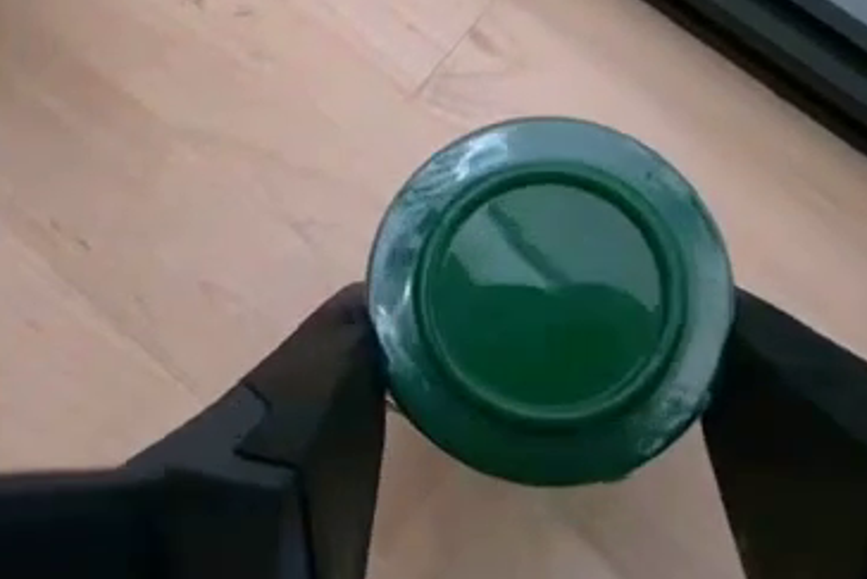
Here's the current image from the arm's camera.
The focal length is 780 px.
With the gripper opened to 6.2 cm, will the green-lidded jar fit between the fingers?
Options: Yes | No
Yes
Order the bench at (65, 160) and the green-lidded jar by distance to the camera: which is closest?
Options: the green-lidded jar | the bench
the green-lidded jar
